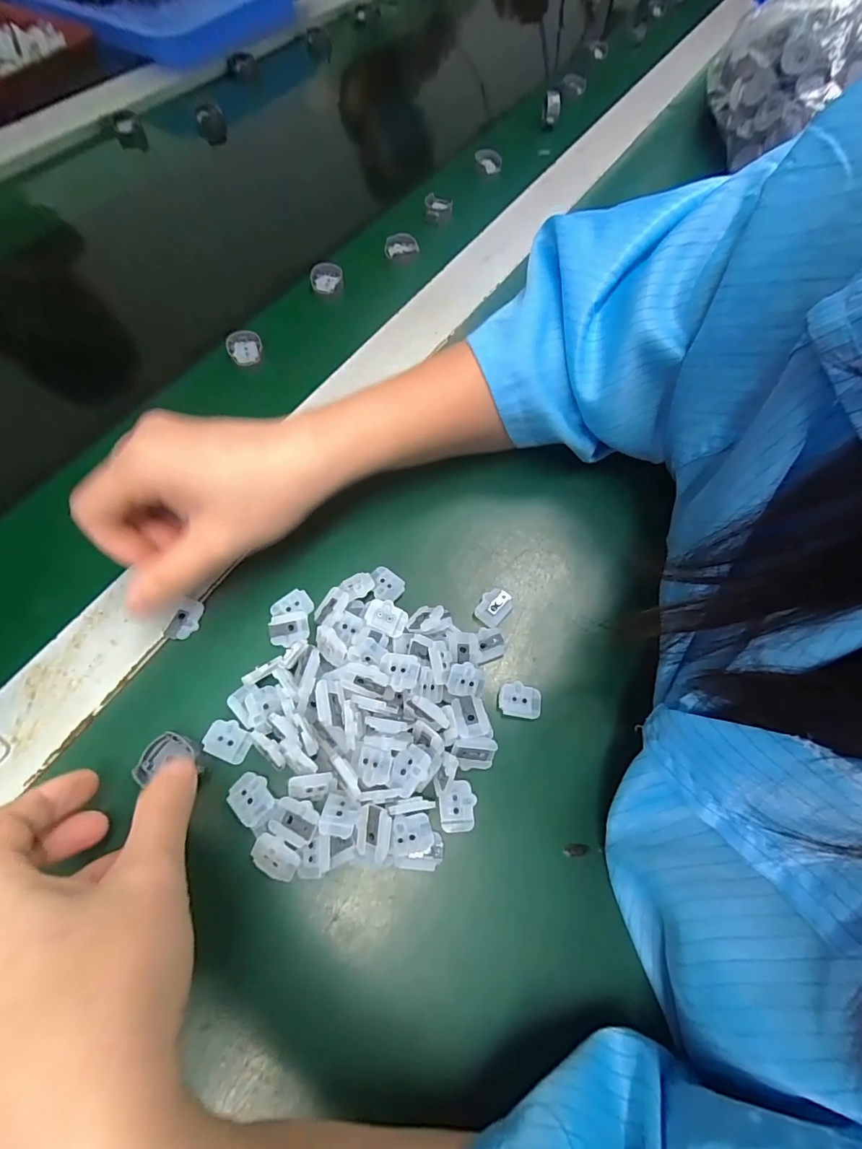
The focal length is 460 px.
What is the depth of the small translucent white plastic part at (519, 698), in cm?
23.9
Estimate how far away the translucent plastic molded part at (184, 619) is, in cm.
24.8
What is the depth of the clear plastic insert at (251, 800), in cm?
21.3
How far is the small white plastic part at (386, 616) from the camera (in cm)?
24.2
